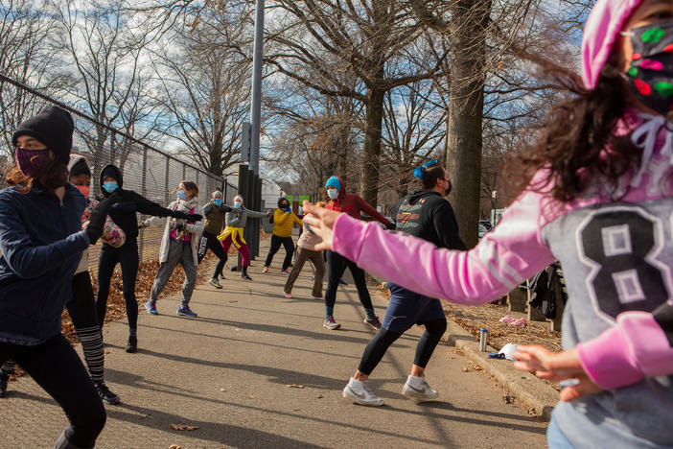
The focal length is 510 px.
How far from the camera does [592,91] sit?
128 cm

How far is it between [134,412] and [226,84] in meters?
15.2

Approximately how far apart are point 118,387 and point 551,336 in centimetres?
577

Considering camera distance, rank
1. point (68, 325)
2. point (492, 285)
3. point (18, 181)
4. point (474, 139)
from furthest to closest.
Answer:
1. point (474, 139)
2. point (68, 325)
3. point (18, 181)
4. point (492, 285)

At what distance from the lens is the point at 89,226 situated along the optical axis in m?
2.84

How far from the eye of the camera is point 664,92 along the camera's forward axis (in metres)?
1.14

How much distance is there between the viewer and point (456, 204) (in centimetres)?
946

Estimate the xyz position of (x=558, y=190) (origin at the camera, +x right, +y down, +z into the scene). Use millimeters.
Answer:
(538, -82, 1235)

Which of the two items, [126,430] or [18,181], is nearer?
[18,181]

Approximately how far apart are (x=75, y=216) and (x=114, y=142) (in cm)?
886

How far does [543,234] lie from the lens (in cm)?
129

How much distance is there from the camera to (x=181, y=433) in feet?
12.1

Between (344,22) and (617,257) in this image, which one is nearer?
(617,257)

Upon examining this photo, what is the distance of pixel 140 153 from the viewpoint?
1243cm

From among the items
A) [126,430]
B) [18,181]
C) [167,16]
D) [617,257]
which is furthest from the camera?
[167,16]

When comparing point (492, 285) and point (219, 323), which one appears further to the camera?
point (219, 323)

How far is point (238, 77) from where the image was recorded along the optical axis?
692 inches

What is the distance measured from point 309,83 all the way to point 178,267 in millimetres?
7971

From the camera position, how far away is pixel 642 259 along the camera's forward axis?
1085 mm

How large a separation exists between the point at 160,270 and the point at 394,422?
4.69 m

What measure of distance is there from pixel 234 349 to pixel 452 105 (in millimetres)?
5825

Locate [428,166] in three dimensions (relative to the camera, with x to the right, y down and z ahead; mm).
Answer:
(898, -569, 5000)

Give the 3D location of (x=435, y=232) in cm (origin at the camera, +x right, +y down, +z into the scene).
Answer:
(92, 8, 471)
